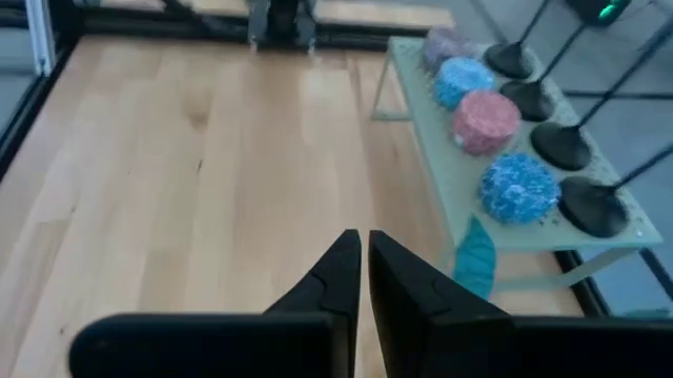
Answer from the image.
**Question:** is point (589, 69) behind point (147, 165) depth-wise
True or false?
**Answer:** true

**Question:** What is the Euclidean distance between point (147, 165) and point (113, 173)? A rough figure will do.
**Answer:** 42 millimetres

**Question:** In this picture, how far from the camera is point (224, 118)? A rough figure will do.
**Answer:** 522 millimetres

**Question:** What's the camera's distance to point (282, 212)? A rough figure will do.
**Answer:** 443 millimetres

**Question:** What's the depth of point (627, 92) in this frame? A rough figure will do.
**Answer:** 2216 millimetres

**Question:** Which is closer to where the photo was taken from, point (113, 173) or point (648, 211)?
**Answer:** point (113, 173)

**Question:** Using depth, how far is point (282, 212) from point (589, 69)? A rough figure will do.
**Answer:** 2740 millimetres

